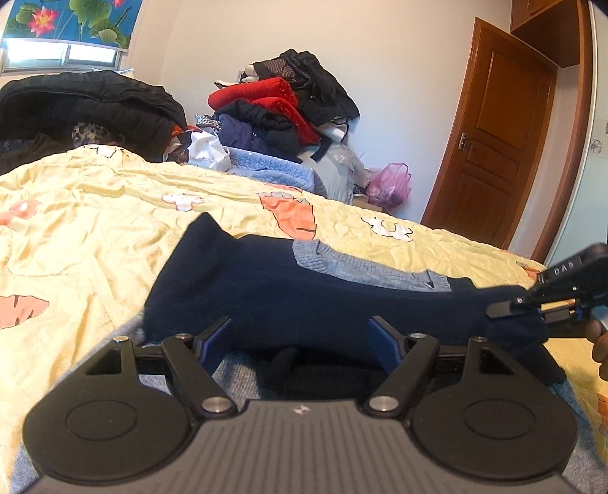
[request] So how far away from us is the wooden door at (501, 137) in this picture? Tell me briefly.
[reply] The camera is 1.74 m from the wooden door at (501, 137).
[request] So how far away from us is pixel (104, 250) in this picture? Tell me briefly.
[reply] The camera is 0.22 m from pixel (104, 250).
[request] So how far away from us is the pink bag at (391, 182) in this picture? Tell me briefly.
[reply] The camera is 1.83 m from the pink bag at (391, 182).
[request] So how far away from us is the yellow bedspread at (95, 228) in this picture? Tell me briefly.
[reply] The camera is 0.24 m from the yellow bedspread at (95, 228).
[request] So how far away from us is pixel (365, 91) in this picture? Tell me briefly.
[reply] The camera is 1.88 m from pixel (365, 91).
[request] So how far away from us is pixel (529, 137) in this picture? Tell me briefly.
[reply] The camera is 1.67 m from pixel (529, 137).
